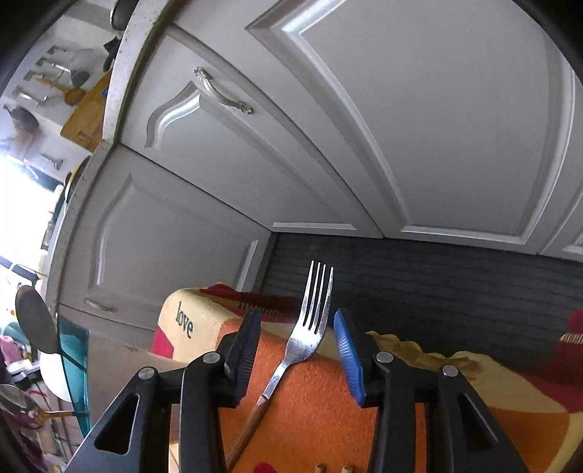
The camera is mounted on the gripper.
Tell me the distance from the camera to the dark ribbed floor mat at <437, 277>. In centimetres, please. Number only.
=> 50.3
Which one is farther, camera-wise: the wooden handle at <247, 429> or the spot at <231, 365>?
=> wooden handle at <247, 429>
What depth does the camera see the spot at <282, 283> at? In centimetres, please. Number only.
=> 83.2
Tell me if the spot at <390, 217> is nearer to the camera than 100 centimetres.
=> Yes
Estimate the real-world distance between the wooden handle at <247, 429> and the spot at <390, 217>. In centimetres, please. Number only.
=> 47.7
